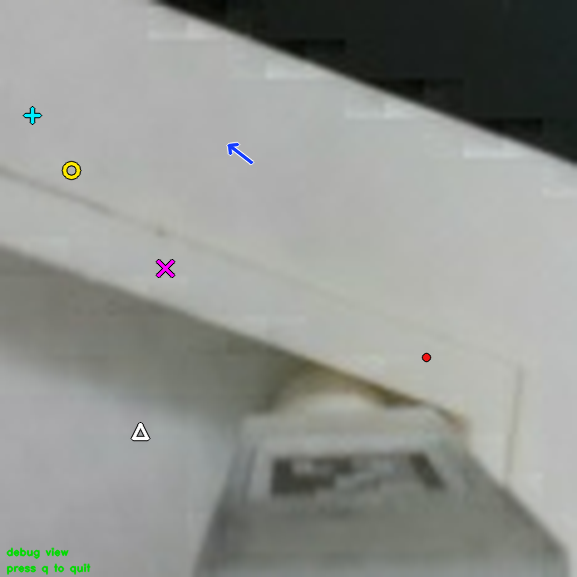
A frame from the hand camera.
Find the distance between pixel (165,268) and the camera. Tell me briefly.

The camera is 13.2 cm from pixel (165,268).

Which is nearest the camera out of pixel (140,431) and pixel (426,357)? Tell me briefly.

Should be pixel (426,357).

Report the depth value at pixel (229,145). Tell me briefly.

Around 13.1 cm.

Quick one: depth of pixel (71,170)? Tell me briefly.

Its depth is about 13.1 cm.

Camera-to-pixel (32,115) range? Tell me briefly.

Approximately 13.1 cm.

